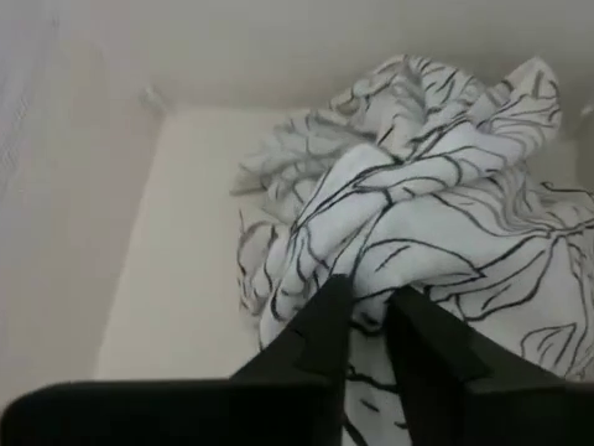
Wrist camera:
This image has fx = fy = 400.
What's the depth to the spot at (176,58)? 31 centimeters or so.
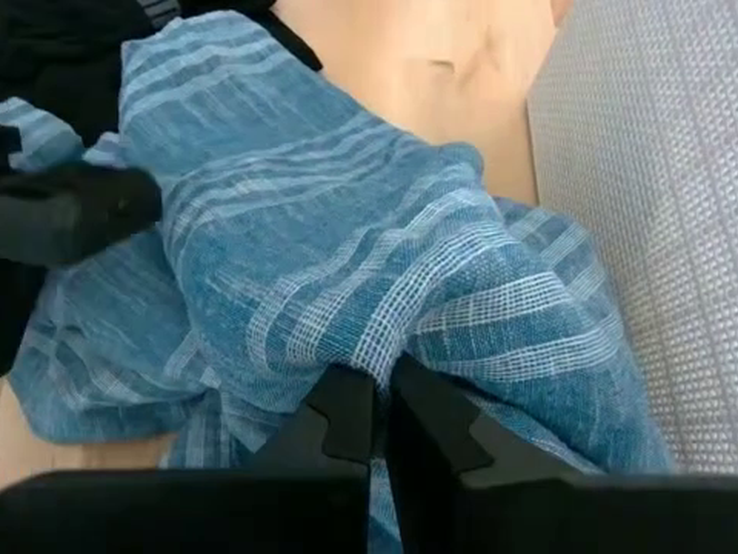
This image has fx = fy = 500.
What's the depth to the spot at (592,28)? 28 centimeters or so.
